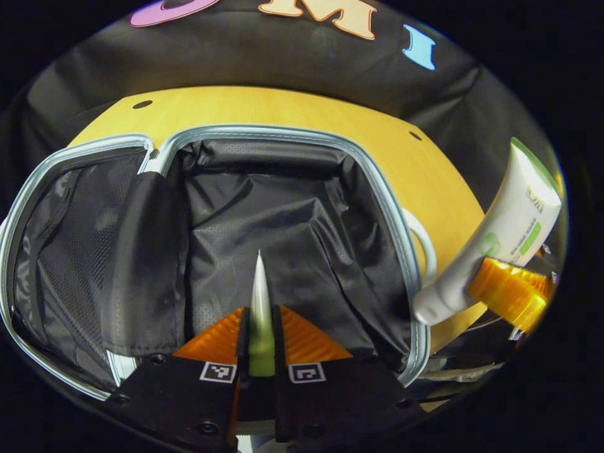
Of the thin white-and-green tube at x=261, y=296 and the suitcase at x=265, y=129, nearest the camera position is the thin white-and-green tube.
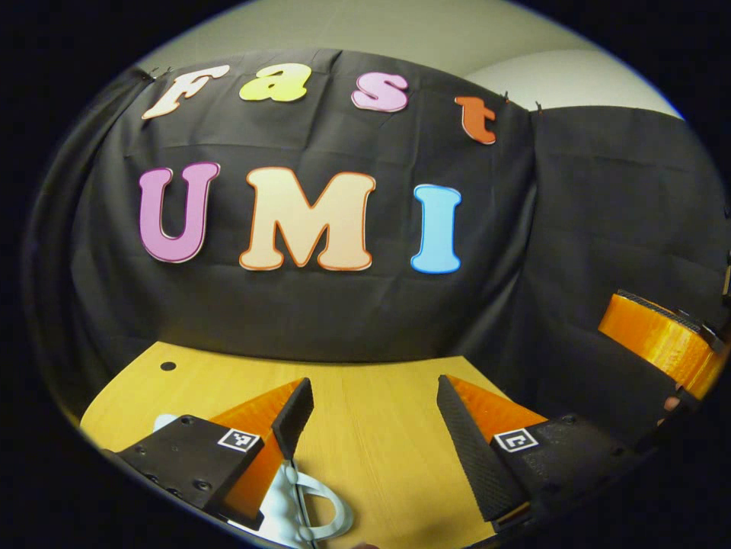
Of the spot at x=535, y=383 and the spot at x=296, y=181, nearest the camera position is the spot at x=296, y=181.
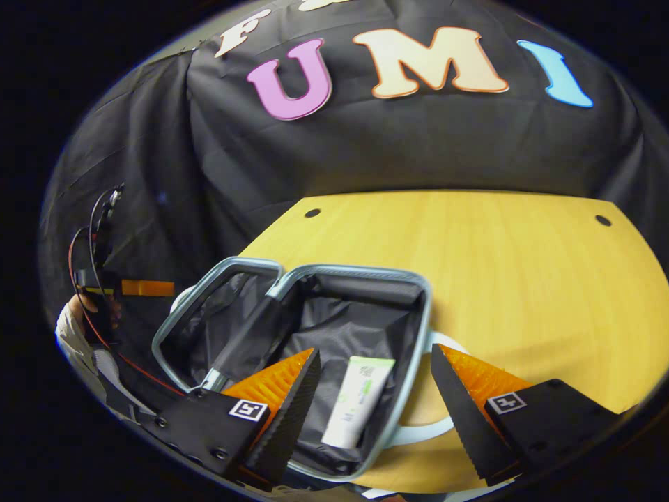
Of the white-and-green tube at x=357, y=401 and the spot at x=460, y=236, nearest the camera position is the white-and-green tube at x=357, y=401.
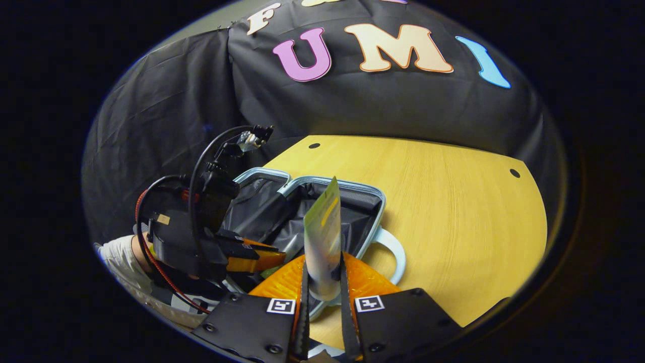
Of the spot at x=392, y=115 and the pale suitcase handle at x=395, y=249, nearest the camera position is the pale suitcase handle at x=395, y=249.
